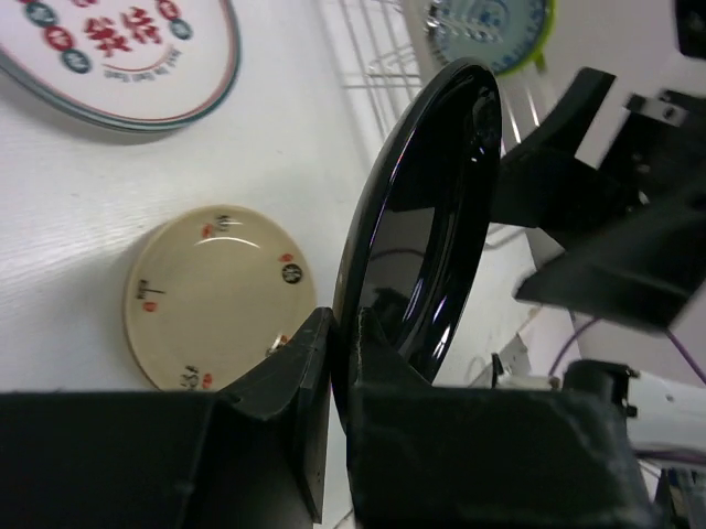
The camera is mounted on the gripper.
Prompt: The white plate at x=134, y=65 is the goal: which vertical direction on screen gets the black plate at x=437, y=243 there?
Response: Up

Prompt: Against the black plate at x=437, y=243, is the white plate at x=134, y=65 positioned right or left in this shot?
Response: Left

Prompt: hey, quick one: if someone slid the tan plate at x=222, y=291 over to the black plate at x=437, y=243, would it be getting closer to the camera or farther from it?
Response: Closer

Prompt: Which direction, right or left, takes the gripper farther from the tan plate at x=222, y=291?
Response: Right

Prompt: gripper goes 19 inches forward, fingertips past the white plate at x=134, y=65? Reply YES or NO.
Response: YES

Prompt: Relative to the photo, should the tan plate at x=222, y=291 be pushed down or up so it arrives at the white plate at x=134, y=65?
Response: Up

